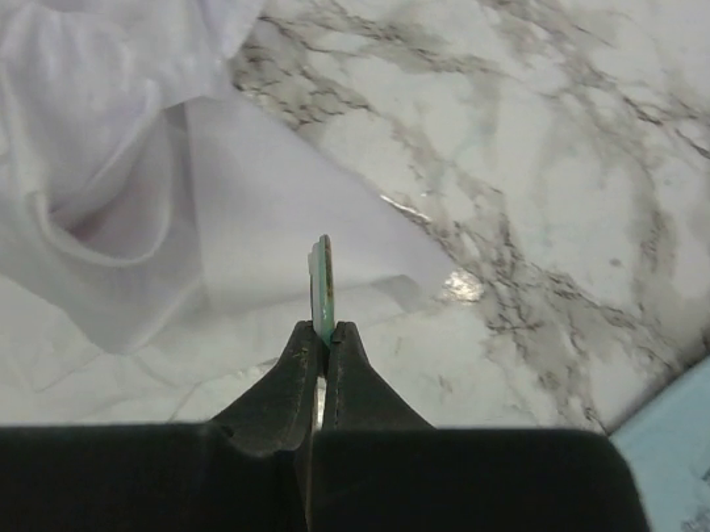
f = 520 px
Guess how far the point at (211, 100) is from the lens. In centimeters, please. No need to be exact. 29 centimeters.
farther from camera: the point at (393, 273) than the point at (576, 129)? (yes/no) No.
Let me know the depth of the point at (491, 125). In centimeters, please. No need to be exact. 32 centimeters.
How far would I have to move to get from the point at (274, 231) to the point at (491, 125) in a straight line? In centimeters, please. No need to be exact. 15 centimeters.
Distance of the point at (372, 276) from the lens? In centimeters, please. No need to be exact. 28 centimeters.
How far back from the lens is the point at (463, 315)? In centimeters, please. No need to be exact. 33 centimeters.
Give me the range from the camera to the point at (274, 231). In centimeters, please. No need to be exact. 27 centimeters.
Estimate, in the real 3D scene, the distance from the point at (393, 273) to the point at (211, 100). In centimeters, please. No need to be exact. 14 centimeters.
